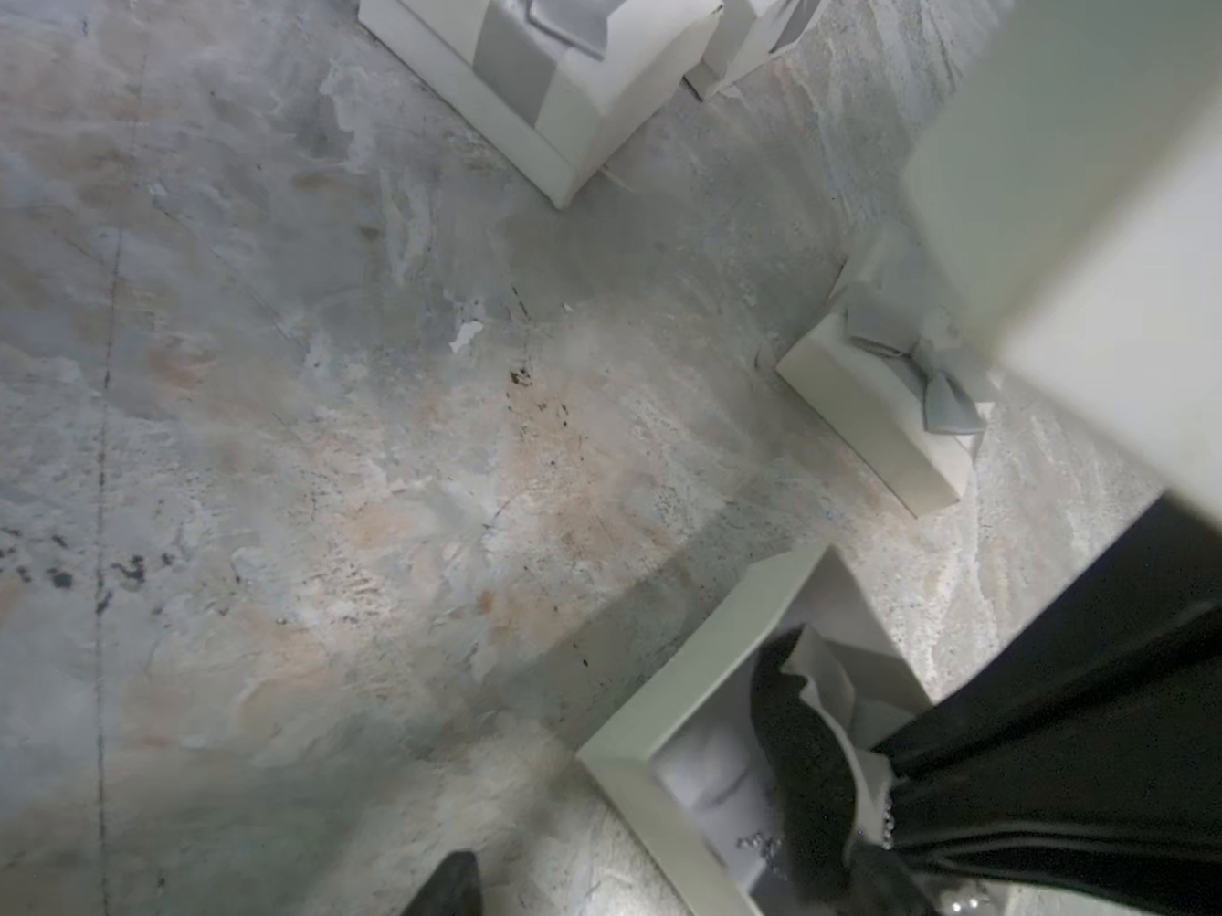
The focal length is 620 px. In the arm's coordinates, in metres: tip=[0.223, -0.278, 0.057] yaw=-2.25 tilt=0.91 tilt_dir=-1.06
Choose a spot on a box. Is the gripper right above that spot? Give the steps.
Box: at (557, 106)
Spot straight below the gripper: (565, 834)
Error right in the picture ≈ -0.022 m
Error up in the picture ≈ 0.165 m
Picture right, in the arm's axes = (cos(yaw), sin(yaw)) = (cos(-2.25), sin(-2.25)) = (-0.628, -0.778)
Picture up, in the arm's axes = (-sin(yaw), cos(yaw)) = (0.778, -0.628)
Move = error right · picture right + error up · picture up = -0.022 · (-0.628, -0.778) + 0.165 · (0.778, -0.628) = (0.142, -0.087) m
Target = tip + move = (0.223, -0.278) + (0.142, -0.087) = (0.365, -0.365) m
Length of the move = √(0.142² + (-0.087)²) = 0.167 m
Lined up (within 0.02 m)? 0.167 ≥ 0.02, so no
